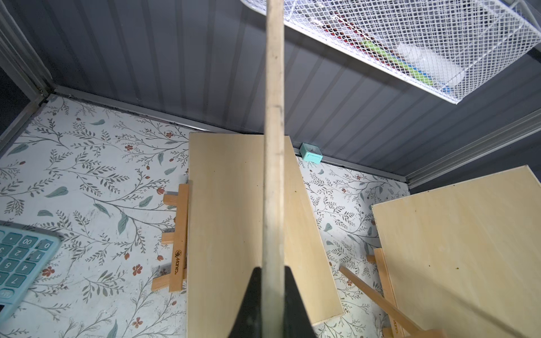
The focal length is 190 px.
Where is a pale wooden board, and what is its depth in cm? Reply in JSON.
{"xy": [468, 226], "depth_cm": 39.3}
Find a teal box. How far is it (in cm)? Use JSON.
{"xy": [310, 153], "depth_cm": 58.7}
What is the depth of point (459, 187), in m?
0.423
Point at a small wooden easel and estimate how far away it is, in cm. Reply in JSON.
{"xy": [172, 279], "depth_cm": 33.2}
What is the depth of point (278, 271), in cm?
7.1
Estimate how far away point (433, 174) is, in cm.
69.7
